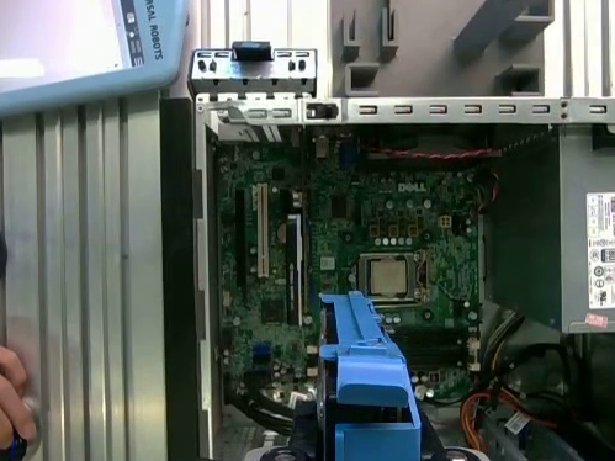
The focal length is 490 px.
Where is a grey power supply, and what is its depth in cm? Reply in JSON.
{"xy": [610, 237], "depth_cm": 32.4}
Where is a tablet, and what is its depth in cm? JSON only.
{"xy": [49, 15], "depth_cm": 43.5}
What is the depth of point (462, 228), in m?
0.461
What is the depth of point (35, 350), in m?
0.464
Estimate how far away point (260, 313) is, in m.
0.453
